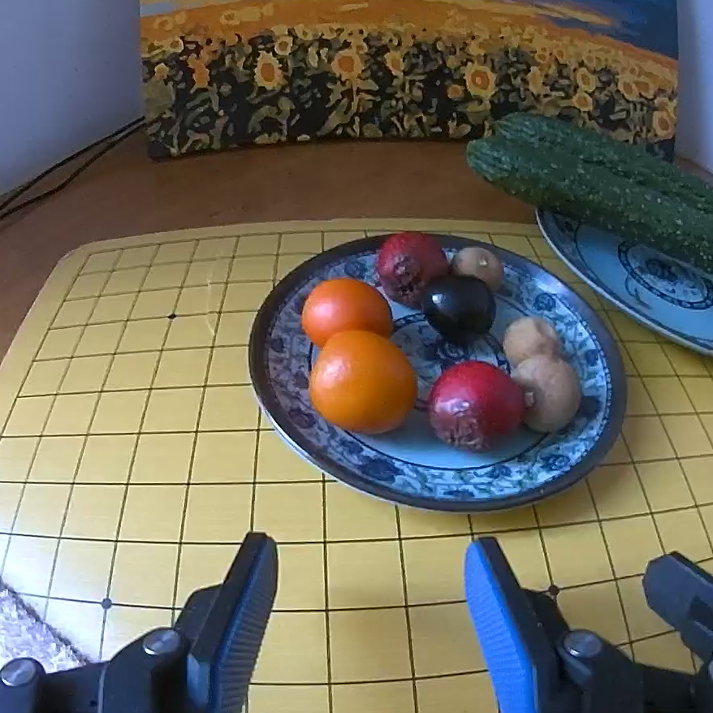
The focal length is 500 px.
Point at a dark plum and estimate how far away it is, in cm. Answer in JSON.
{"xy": [457, 306], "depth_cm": 18.7}
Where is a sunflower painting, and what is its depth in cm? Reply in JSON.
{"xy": [404, 10], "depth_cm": 29.7}
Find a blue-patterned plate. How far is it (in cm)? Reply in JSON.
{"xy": [583, 457], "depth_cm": 15.7}
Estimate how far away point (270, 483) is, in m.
0.165
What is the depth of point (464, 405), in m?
0.149
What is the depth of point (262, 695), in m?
0.122
